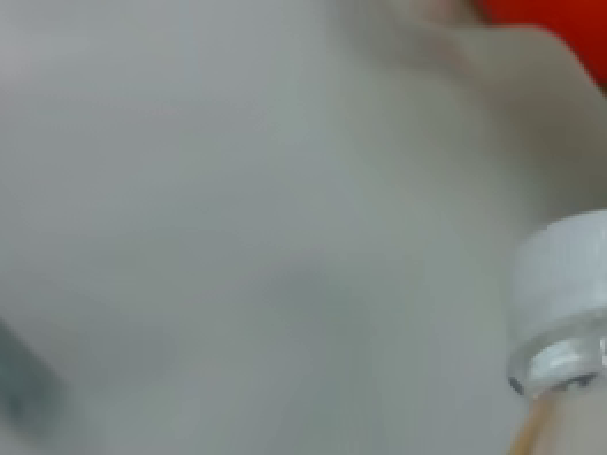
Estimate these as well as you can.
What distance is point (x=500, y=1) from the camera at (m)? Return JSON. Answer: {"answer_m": 0.418}
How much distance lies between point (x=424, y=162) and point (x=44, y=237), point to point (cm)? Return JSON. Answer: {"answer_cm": 11.2}
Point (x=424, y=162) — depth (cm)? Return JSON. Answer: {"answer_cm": 41.3}
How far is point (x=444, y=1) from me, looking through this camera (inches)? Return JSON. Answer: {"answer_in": 17.3}
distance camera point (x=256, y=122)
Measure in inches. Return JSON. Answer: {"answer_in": 16.4}
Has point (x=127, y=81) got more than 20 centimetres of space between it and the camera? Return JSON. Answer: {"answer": true}
